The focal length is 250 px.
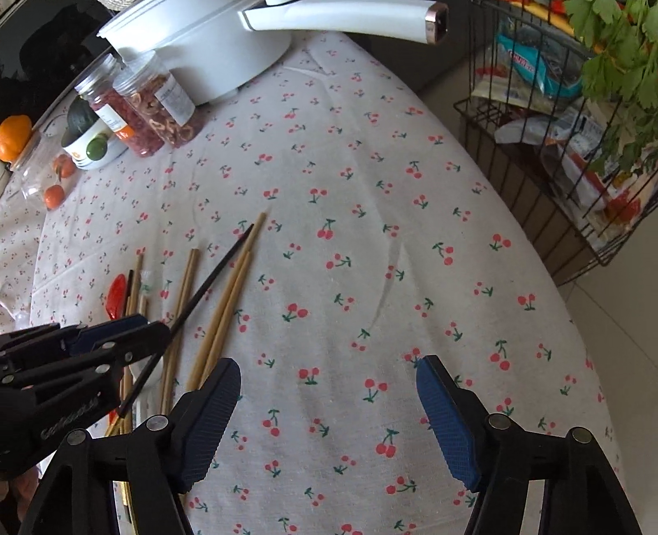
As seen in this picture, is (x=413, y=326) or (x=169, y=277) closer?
(x=413, y=326)

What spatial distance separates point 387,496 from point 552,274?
0.40 meters

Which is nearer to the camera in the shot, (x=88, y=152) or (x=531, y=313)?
(x=531, y=313)

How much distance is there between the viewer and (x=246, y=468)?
0.17 meters

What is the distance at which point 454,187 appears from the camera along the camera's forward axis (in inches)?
8.44

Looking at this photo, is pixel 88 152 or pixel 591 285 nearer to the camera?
pixel 88 152

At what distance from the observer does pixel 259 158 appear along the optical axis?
0.897 ft

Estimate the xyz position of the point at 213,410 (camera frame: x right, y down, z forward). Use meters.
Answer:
(-0.038, 0.043, 0.087)

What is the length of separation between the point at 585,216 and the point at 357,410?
1.116 ft

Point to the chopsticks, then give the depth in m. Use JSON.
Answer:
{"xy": [223, 304], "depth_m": 0.221}

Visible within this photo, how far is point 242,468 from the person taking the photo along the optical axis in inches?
6.86

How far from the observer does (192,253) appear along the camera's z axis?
246mm

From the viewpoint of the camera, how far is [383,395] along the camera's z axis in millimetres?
175

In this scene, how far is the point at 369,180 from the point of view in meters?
0.23

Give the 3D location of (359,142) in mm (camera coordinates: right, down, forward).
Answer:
(26, -120, 253)

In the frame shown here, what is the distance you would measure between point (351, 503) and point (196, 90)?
1.404 ft

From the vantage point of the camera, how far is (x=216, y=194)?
270mm

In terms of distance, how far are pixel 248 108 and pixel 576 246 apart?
0.44 m
